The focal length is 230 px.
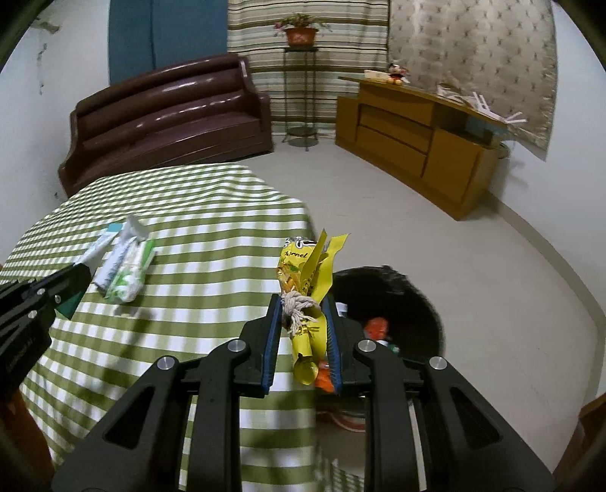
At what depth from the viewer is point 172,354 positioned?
0.511 ft

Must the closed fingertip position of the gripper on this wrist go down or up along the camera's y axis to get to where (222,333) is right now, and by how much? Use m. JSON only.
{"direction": "down", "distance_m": 0.036}

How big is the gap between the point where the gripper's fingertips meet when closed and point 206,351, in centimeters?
9.6

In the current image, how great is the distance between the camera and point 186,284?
211 mm

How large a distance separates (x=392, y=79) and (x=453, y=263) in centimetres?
138.5

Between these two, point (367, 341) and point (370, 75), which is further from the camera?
point (370, 75)

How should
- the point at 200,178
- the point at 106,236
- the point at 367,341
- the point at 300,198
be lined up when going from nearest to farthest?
the point at 367,341
the point at 106,236
the point at 200,178
the point at 300,198

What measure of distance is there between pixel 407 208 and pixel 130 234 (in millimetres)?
1415

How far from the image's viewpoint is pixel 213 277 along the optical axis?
216mm

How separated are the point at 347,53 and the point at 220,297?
2410 millimetres

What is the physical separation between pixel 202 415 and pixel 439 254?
48.68 inches

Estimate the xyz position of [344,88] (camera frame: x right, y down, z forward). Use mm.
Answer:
(395, -1495, 1860)

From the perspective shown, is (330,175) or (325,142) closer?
(330,175)

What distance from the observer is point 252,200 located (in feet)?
1.122

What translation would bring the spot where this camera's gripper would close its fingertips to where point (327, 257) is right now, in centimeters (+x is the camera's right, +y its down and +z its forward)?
(1.2, -2.9, 0.0)

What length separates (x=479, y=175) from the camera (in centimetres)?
106.0

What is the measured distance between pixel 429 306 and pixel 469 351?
661 millimetres

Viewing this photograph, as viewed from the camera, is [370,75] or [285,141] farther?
[285,141]

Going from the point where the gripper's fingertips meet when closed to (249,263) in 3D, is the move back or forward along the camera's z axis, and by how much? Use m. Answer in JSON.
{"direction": "forward", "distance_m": 0.094}

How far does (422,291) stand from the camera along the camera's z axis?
0.897 meters

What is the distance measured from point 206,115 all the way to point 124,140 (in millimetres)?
799

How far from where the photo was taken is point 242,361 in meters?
0.070

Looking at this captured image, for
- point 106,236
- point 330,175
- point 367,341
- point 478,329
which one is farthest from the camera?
point 330,175

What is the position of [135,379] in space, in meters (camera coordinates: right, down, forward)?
(-0.141, 0.113, 0.133)

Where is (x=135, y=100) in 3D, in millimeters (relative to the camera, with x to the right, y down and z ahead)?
(-1538, -1318, 1408)

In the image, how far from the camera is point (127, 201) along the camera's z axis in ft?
1.212

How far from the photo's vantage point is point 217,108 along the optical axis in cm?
178.5
